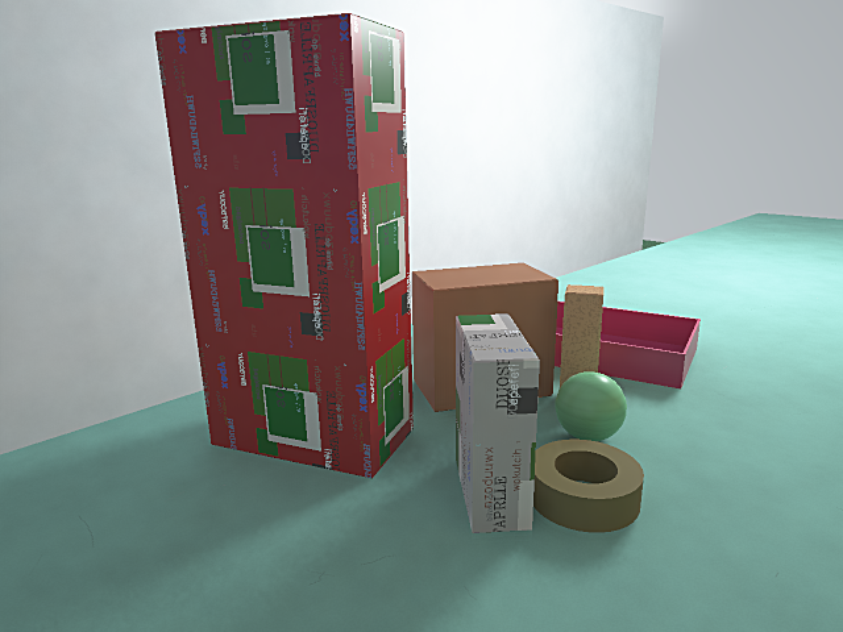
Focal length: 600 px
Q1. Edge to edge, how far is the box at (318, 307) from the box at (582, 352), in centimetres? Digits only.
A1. 10.8

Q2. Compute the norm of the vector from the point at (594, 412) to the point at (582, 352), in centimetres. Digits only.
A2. 6.6

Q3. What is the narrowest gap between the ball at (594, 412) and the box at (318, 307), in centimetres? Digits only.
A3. 9.0

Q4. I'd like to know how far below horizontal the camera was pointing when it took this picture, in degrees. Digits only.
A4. 17

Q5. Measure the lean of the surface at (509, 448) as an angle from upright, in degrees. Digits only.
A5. 0

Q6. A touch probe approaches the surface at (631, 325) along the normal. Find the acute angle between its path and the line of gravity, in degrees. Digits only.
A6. 90

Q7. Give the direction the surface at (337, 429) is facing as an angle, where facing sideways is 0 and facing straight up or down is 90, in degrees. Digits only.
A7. 0

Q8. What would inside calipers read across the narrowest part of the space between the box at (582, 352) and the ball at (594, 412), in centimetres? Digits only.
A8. 2.2

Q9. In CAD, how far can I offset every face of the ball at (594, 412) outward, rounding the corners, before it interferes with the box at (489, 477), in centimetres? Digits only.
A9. 3.9

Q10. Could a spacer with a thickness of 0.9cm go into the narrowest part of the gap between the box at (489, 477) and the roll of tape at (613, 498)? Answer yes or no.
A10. no

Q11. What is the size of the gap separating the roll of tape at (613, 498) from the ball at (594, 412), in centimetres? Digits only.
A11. 1.8

